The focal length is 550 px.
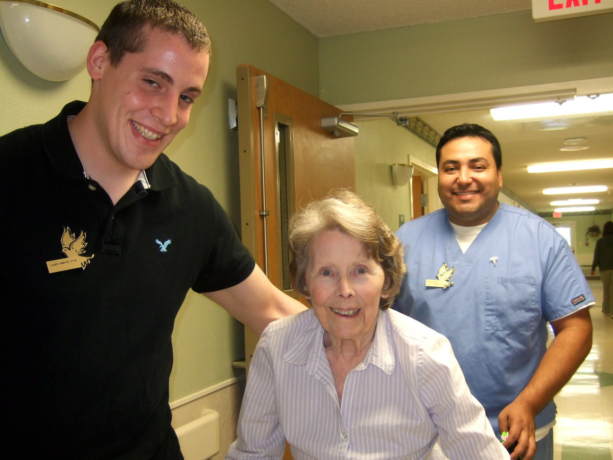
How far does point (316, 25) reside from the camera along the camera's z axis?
3314 mm

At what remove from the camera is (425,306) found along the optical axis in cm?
180

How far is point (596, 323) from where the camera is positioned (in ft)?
28.1

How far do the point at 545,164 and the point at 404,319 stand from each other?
774 centimetres

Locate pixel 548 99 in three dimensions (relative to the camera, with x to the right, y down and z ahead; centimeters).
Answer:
(135, -73, 309)

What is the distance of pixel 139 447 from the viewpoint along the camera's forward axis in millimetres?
1148

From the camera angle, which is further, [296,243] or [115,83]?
[296,243]

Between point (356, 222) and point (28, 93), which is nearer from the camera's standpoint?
point (356, 222)

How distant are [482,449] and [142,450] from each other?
72cm

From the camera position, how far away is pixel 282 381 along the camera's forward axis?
132cm

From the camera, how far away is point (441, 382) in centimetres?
121

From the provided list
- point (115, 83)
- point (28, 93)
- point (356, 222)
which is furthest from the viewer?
point (28, 93)

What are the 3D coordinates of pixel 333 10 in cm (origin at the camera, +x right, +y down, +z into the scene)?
(15, -122, 307)

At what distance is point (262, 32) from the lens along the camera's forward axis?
2.86 meters

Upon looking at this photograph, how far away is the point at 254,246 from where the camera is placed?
2406 mm

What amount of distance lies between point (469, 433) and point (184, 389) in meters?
1.35

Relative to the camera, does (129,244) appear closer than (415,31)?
Yes

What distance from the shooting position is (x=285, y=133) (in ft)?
8.98

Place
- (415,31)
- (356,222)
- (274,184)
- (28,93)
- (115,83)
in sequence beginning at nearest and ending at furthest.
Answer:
(115,83), (356,222), (28,93), (274,184), (415,31)

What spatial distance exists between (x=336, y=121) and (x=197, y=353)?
1502mm

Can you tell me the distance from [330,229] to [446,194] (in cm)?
68

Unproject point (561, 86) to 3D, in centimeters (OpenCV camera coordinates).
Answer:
(138, -78, 301)

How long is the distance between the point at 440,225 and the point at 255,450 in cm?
101
